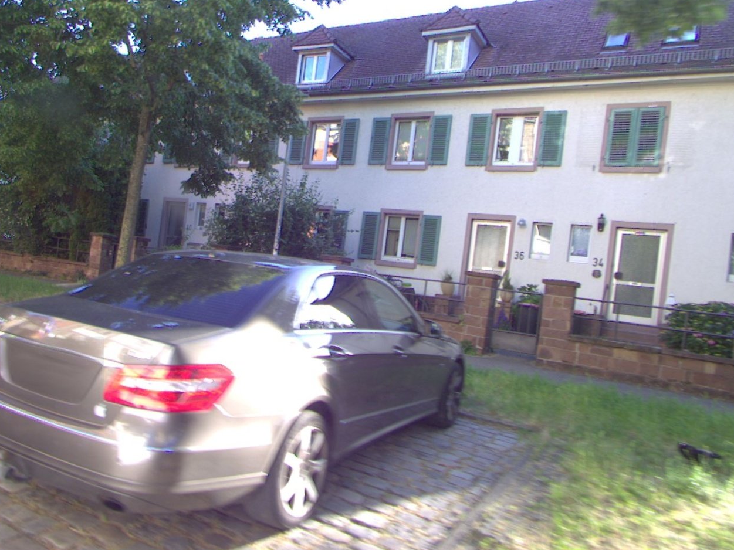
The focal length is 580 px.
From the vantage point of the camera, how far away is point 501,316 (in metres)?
14.5

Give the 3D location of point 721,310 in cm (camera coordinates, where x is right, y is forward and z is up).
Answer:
(713, 1243, -70)

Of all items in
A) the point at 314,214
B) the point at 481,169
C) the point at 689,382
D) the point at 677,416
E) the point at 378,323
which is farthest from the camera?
the point at 481,169

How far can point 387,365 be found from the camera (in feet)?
13.7

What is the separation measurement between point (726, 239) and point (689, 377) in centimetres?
484

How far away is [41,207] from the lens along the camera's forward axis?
18.8 m

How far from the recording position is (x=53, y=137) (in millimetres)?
11712

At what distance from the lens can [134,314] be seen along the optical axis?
287 cm

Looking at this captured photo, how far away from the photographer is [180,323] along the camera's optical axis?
2837 mm

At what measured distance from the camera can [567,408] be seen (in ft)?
21.9

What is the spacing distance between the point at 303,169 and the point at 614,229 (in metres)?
9.15

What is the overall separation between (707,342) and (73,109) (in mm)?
13344

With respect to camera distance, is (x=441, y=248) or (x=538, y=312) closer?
(x=538, y=312)

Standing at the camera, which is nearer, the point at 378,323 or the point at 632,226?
the point at 378,323

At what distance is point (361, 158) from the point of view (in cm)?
1754

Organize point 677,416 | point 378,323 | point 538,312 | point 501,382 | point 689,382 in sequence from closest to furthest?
point 378,323, point 677,416, point 501,382, point 689,382, point 538,312

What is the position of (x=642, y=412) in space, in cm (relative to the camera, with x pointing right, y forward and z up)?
(302, 670, -146)

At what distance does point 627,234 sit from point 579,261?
1.20 metres

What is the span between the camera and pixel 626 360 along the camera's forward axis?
34.4 ft

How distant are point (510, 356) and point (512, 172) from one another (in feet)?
18.7

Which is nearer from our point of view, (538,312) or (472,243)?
(538,312)

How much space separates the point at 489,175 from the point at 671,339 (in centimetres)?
580

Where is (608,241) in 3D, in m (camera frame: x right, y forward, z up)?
(5.73, 14.46, 0.77)
